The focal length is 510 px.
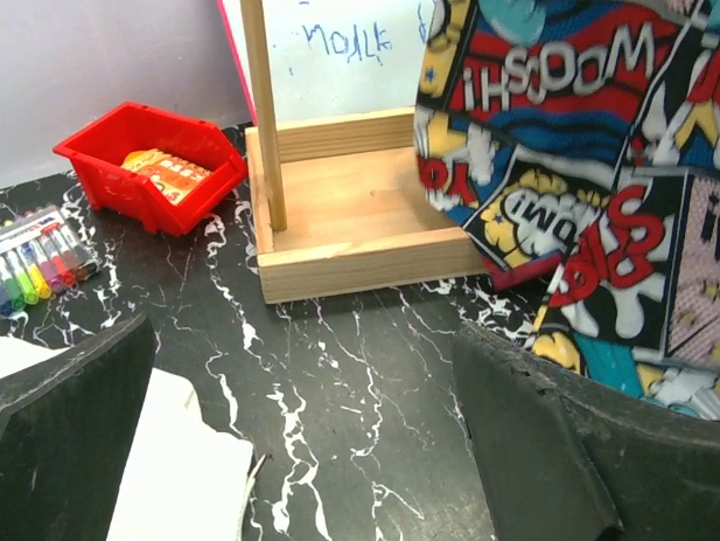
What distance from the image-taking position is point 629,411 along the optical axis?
8.6 centimetres

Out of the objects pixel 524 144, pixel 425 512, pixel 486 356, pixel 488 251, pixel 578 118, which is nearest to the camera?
pixel 486 356

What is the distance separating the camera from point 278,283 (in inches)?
18.07

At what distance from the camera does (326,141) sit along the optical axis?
62.2 cm

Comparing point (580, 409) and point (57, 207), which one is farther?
point (57, 207)

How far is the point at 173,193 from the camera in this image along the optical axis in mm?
540

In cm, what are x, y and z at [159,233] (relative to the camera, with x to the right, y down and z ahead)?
(-22.4, -4.2, 54.3)

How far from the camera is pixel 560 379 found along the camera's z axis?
10.1 centimetres

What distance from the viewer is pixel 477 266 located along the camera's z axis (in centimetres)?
50.2

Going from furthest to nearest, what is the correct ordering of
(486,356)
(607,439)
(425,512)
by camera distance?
(425,512) → (486,356) → (607,439)

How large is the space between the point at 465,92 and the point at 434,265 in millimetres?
156

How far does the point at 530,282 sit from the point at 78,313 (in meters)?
0.438

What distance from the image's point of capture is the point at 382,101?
665mm

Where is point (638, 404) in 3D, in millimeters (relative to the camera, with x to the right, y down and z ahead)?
(47, 23, 91)

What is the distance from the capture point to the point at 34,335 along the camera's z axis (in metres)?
0.443

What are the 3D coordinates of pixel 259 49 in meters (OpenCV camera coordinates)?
(-0.080, -0.175, 0.393)

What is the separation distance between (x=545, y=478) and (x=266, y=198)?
0.443 m

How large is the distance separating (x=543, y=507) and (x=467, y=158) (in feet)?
1.328

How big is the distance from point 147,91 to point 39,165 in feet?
0.564

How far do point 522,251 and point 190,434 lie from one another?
1.033 feet

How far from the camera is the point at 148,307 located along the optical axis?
469 mm

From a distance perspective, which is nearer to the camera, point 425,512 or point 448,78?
point 425,512
